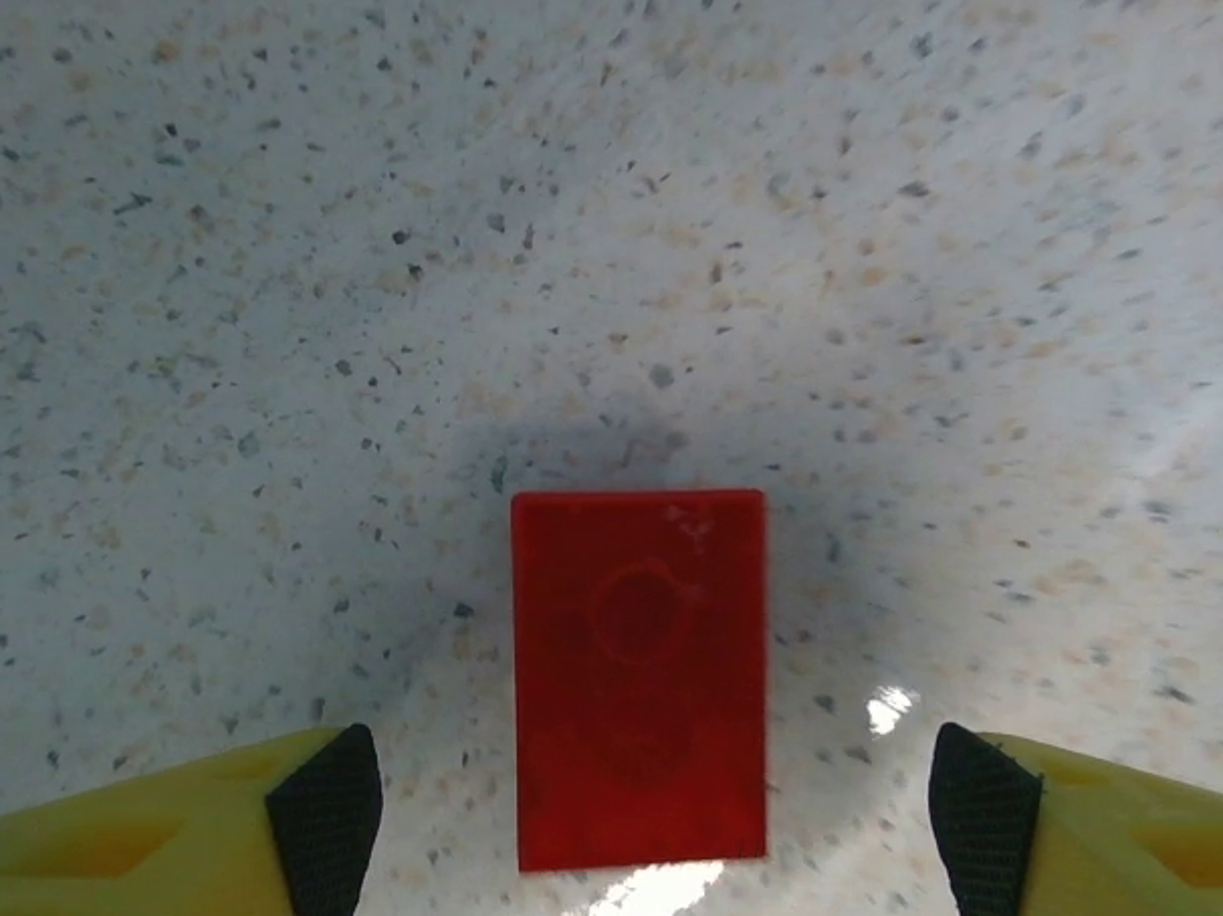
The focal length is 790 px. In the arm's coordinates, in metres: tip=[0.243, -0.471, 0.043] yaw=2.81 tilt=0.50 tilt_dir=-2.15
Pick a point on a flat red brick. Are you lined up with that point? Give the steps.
Flat red brick: pixel (642, 678)
Where the gripper would land: (650, 755)
Offset right in the picture ≈ 0.000 m
Offset up in the picture ≈ 0.010 m
Picture right, in the arm's axes = (cos(yaw), sin(yaw)) = (cos(2.81), sin(2.81)) = (-0.946, 0.326)
Picture up, in the arm's axes = (-sin(yaw), cos(yaw)) = (-0.326, -0.946)
Move = offset right · picture right + offset up · picture up = 0.000 · (-0.946, 0.326) + 0.010 · (-0.326, -0.946) = (-0.003, -0.009) m
Goal = tip + move = (0.243, -0.471) + (-0.003, -0.009) = (0.240, -0.480) m
Distance to move = √((-0.003)² + (-0.009)²) = 0.009 m
Lined up (within 0.02 m)? 0.009 < 0.02, so yes
